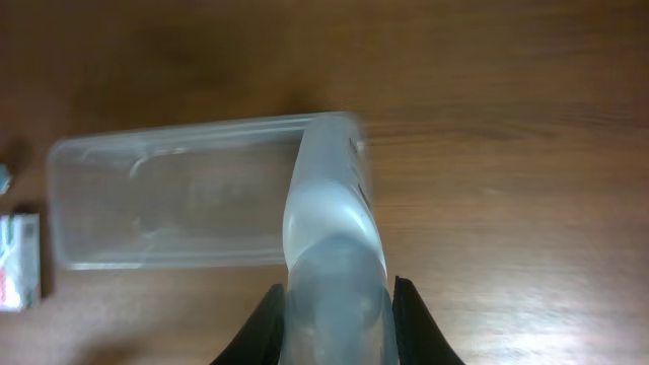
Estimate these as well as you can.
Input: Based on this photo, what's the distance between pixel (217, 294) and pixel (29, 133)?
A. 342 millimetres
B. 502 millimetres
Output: A
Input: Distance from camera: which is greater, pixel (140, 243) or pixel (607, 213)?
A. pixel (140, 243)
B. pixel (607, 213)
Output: A
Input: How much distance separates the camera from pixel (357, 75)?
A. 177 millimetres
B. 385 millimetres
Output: B
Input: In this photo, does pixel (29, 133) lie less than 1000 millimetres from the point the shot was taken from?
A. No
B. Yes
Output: B
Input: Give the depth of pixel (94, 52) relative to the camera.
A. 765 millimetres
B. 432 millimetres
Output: B
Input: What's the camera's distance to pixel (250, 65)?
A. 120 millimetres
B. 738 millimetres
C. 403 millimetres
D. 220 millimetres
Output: C
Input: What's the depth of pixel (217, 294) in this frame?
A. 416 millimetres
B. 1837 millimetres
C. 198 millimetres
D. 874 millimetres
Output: A
